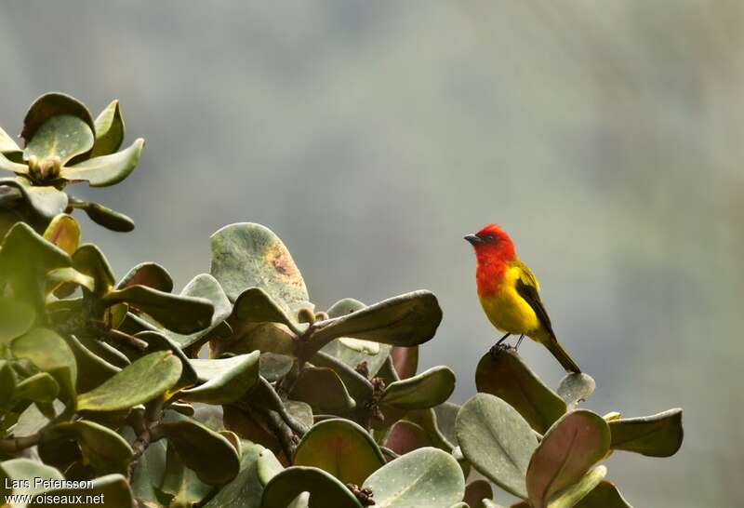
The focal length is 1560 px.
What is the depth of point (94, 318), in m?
0.56
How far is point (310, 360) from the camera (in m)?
0.61
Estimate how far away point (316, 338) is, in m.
0.60
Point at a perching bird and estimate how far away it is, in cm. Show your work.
Position in the image: (511, 293)
Edge pixels: (476, 233), (571, 371)
Size in the image = sqrt((571 - 476)^2 + (371 - 233)^2) = 168 px
True size: about 12.5 cm
Depth = focal length * true size / size in the image = 1560 * 12.5 / 168 = 116.1 cm
